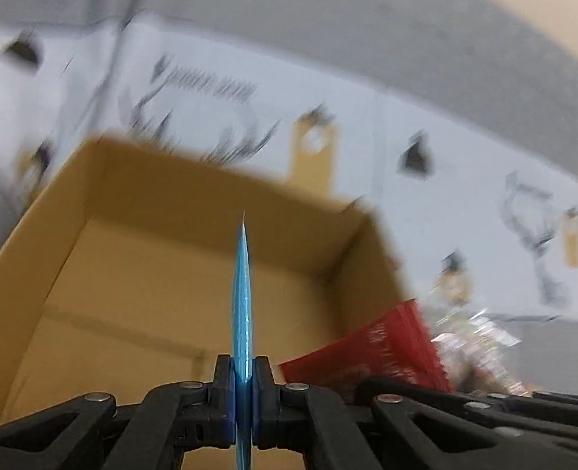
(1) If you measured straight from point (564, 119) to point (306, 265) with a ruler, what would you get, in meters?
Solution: 0.673 meters
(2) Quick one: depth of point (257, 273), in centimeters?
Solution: 43.4 centimeters
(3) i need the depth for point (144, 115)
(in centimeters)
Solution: 45.7 centimeters
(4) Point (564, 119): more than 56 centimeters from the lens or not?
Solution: yes
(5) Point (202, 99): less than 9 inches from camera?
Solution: no
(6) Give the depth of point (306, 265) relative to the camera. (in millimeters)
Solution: 447 millimeters
